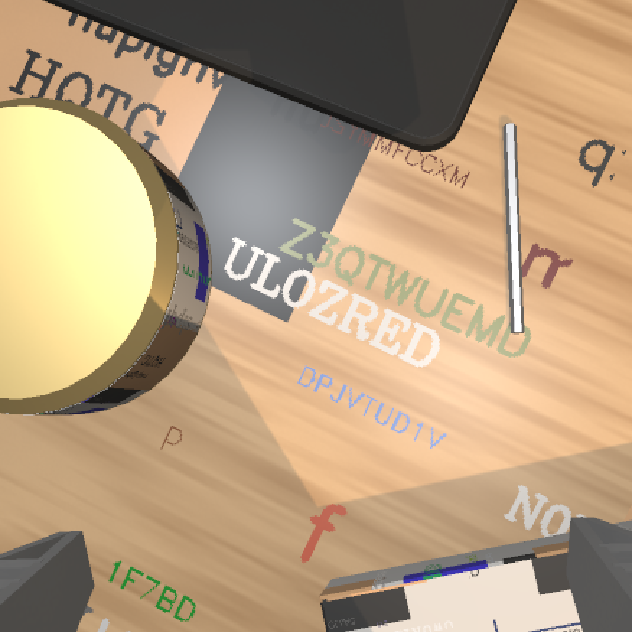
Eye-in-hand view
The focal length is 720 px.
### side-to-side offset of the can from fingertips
Left by 3.1 inches

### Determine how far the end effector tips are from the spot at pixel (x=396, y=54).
~6.0 inches

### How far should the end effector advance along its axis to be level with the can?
~3.5 inches

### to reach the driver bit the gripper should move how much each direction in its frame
Right by 1.8 inches, then up by 1.2 inches, then forward by 4.4 inches

